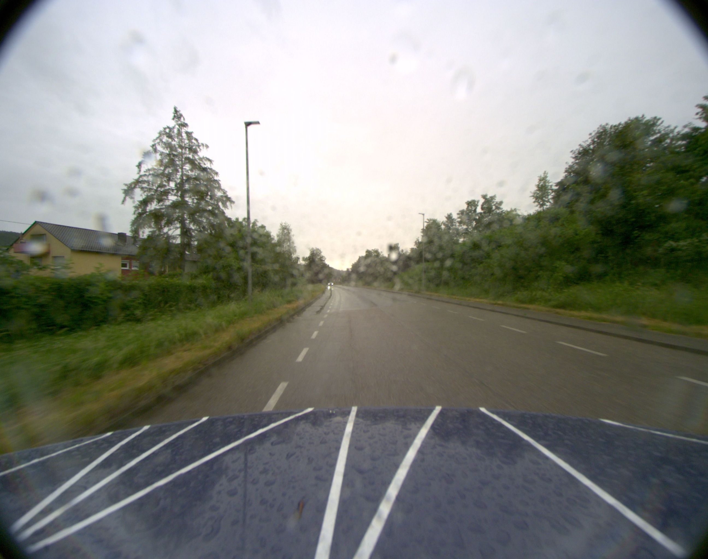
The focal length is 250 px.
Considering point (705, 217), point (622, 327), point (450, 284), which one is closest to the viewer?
point (622, 327)

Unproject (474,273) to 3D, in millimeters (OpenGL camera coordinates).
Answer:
(9621, 678, -20097)

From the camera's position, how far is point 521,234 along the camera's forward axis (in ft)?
55.6

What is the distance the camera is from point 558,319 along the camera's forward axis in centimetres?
894

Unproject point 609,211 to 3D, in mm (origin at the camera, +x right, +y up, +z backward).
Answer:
(10109, 2810, -9874)

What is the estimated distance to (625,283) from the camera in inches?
405

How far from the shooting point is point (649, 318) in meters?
7.28

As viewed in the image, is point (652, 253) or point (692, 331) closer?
point (692, 331)

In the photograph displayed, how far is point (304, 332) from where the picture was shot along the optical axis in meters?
8.35

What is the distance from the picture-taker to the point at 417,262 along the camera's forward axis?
51416 mm

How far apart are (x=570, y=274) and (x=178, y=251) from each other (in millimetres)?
21131

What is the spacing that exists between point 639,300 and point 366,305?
11.9 metres

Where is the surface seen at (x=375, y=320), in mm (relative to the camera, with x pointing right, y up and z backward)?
(823, -1574, -10343)

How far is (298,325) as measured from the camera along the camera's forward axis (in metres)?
9.80

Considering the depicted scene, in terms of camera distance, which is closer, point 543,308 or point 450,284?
point 543,308

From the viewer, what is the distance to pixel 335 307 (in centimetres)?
1574

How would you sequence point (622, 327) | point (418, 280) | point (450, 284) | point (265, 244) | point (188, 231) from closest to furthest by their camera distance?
point (622, 327), point (188, 231), point (450, 284), point (418, 280), point (265, 244)

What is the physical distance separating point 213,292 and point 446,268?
21.5m

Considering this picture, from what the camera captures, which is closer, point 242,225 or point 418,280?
point 418,280

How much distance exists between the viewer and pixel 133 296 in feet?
27.8

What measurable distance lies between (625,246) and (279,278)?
26.9m

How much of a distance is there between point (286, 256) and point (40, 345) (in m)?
28.8

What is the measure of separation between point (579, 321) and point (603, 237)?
5925 millimetres
